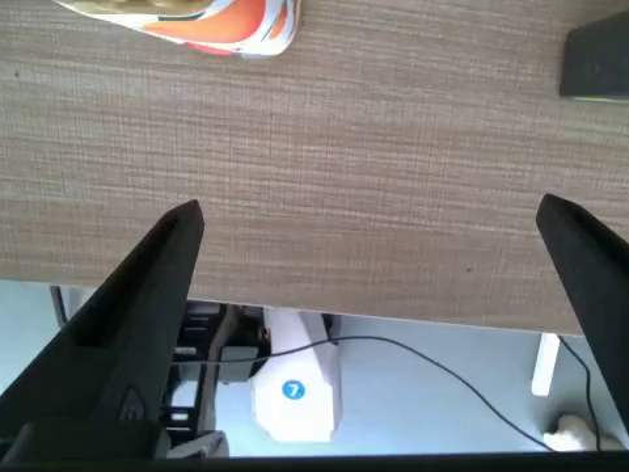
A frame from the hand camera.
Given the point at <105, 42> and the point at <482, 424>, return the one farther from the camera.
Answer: The point at <482, 424>.
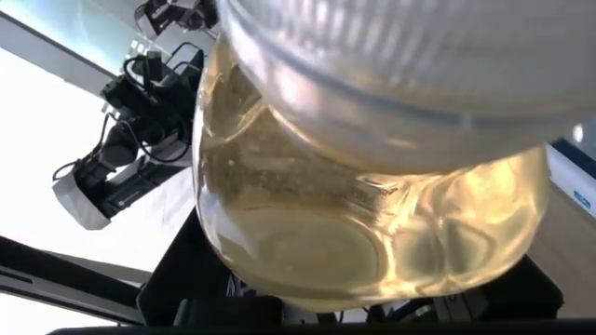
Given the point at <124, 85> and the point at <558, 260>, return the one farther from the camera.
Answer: The point at <124, 85>.
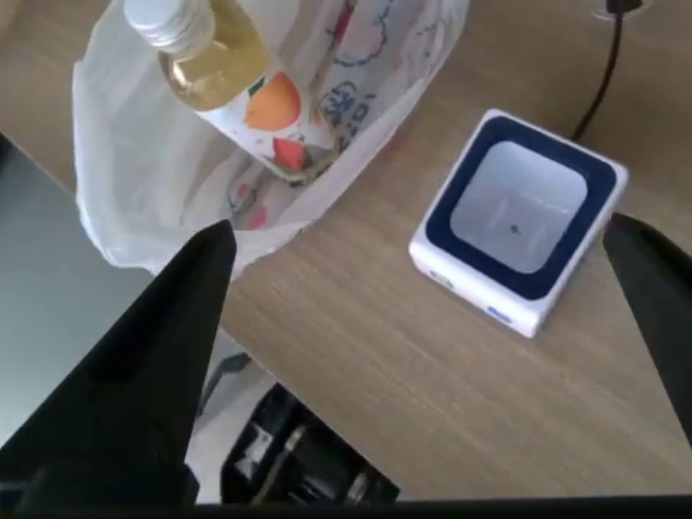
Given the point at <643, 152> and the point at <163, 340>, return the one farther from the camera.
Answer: The point at <643, 152>.
